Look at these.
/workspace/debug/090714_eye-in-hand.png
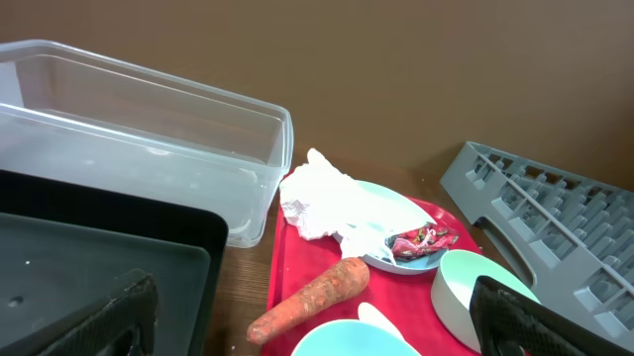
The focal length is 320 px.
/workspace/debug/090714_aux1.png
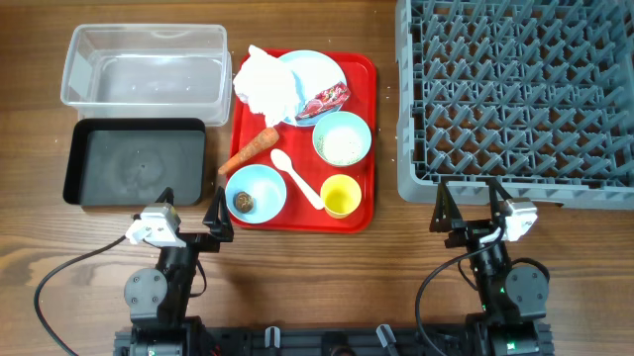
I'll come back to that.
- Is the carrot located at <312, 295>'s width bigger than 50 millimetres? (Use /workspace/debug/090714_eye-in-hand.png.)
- No
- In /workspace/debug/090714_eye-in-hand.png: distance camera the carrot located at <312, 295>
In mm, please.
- Approximately 274 millimetres
